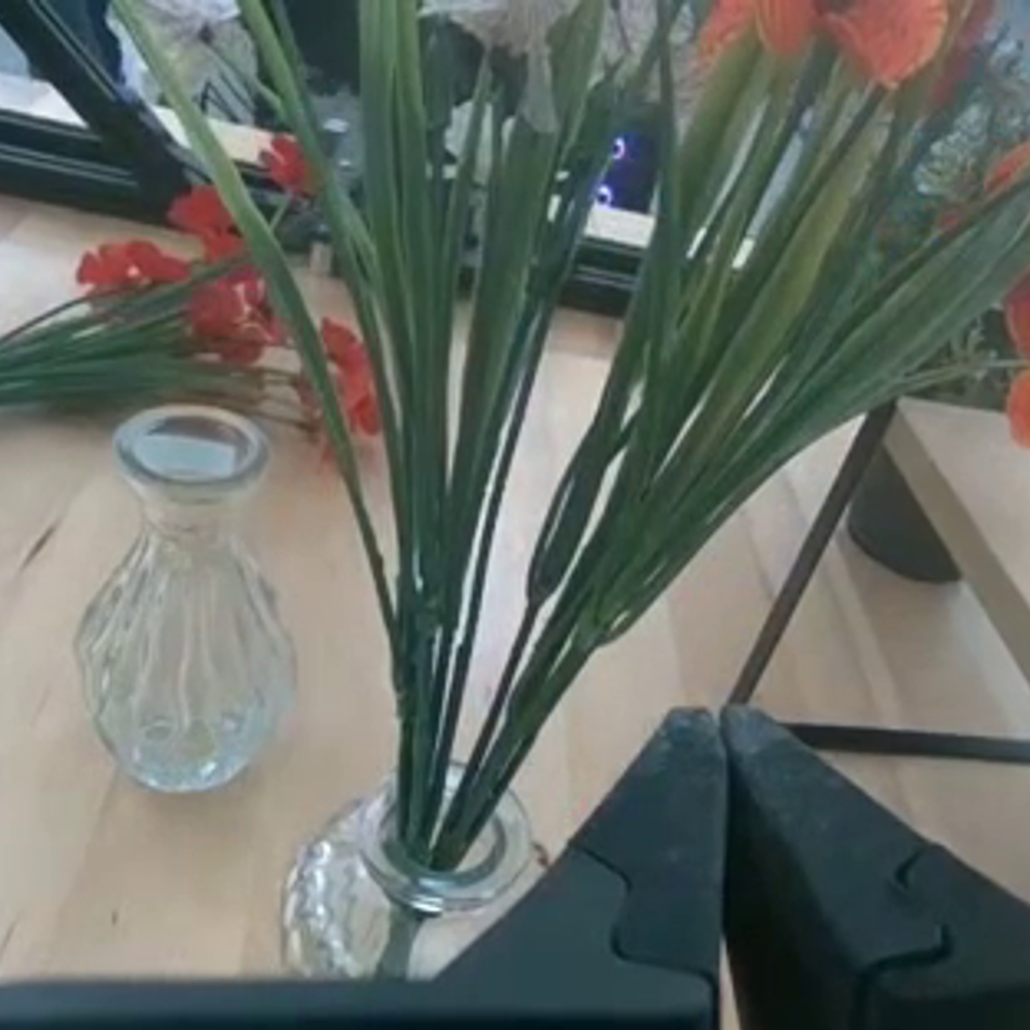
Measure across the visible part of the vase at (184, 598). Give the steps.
Physical size ≈ 4.9 cm
Edges: (91, 610), (268, 589)
Size in the image = √((268 − 91)² + (610 − 589)²) = 178 px
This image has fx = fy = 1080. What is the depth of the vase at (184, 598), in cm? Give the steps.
Depth = focal length × physical size ÷ size in the image = 1080 × 4.9 ÷ 178 = 29.7 cm
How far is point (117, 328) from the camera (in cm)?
44.8
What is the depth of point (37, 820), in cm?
30.1
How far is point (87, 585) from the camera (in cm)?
37.4
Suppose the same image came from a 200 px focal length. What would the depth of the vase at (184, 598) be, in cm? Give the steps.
Depth = focal length × physical size ÷ size in the image = 200 × 4.9 ÷ 178 = 5.5 cm
